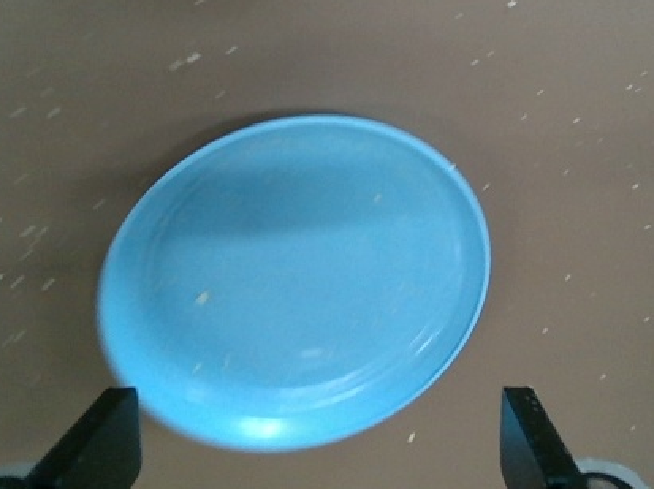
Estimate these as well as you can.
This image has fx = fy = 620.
If you want to line up with the blue plate at (296, 276), is it a left or a right move?
[a] left [b] right

a

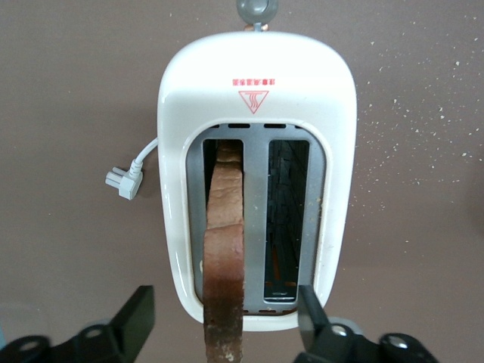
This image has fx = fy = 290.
If you want to line up with the white toaster at (257, 84), is it a left or a right move?
[a] left [b] right

b

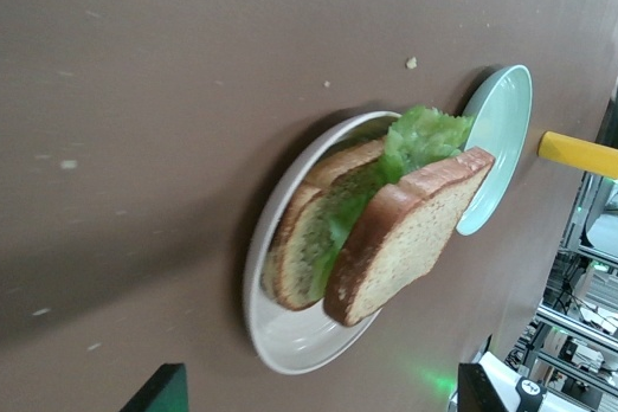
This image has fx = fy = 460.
If you want to line up with the sandwich at (386, 231), is it a left or a right move?
[a] right [b] left

a

